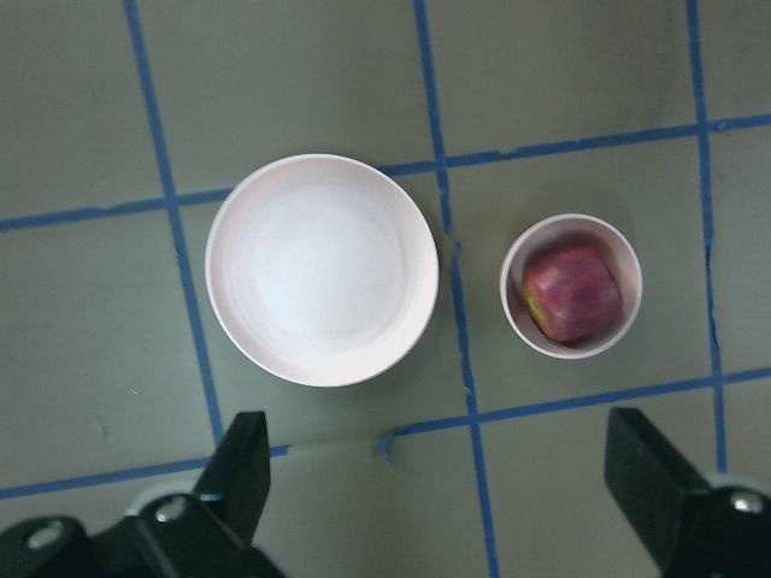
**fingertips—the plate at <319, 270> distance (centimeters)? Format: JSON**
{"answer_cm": 35.3}

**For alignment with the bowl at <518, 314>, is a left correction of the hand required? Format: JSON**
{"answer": false}

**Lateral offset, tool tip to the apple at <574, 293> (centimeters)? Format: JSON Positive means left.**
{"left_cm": -12.5}

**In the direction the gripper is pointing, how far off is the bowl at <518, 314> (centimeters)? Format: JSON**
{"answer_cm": 32.4}

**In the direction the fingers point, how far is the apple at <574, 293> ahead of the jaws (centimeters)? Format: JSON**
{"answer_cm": 29.5}

